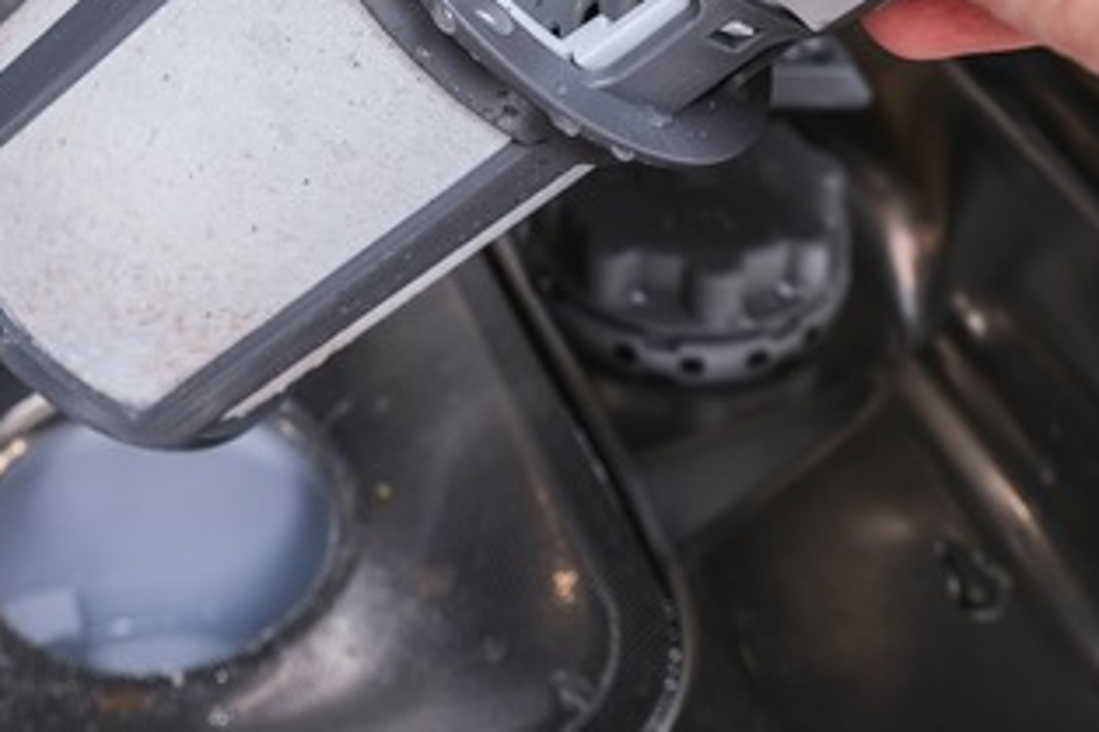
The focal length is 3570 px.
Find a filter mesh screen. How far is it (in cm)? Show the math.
Pixel: (211, 169)
Endpoints: (15, 316), (386, 36)
Size in the image = sqrt((386 - 15)^2 + (316 - 36)^2) = 465 px
Real size: about 5.9 cm
Depth = focal length * real size / size in the image = 3570 * 5.9 / 465 = 45.3 cm
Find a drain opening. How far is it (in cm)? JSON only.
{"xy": [148, 544], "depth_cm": 60.2}
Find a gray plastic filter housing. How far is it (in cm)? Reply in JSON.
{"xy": [362, 36], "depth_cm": 43.7}
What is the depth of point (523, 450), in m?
0.576
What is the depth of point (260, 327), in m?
0.473
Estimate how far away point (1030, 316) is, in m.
0.614
